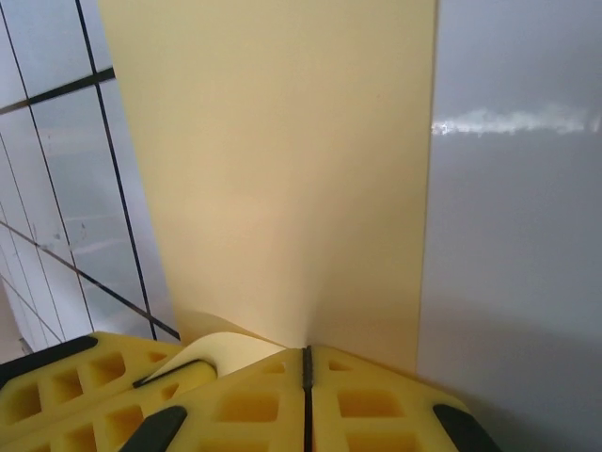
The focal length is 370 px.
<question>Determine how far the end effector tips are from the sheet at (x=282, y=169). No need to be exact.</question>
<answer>approx. 5cm</answer>
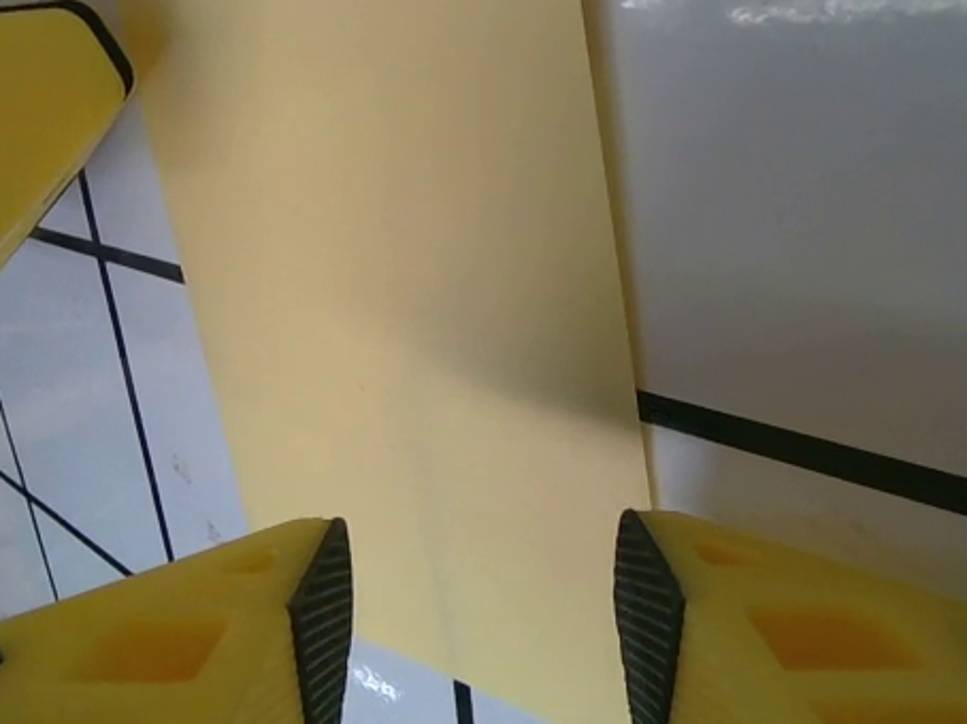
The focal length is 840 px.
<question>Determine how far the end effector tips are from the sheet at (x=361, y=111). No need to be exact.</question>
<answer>approx. 6cm</answer>
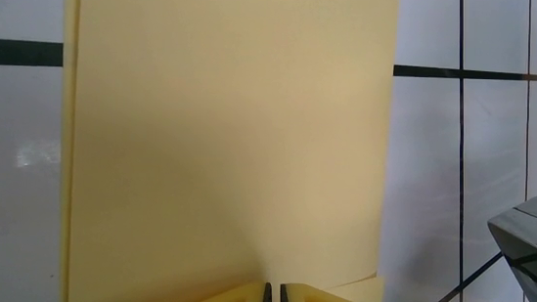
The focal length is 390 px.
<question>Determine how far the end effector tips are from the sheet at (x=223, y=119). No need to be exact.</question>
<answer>approx. 5cm</answer>
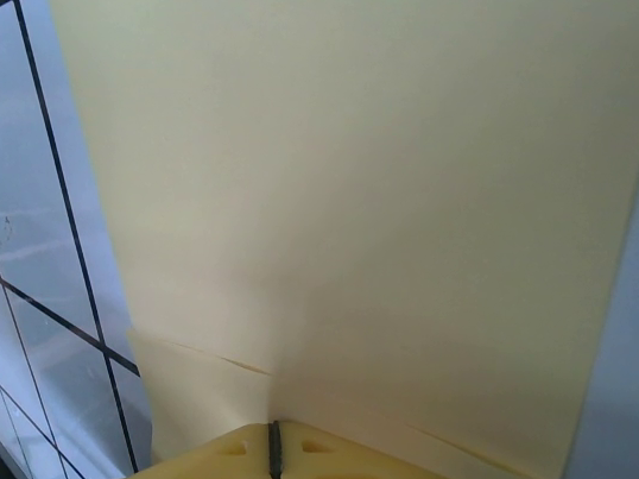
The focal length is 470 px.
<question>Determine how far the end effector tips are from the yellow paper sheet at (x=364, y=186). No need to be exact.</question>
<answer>approx. 6cm</answer>
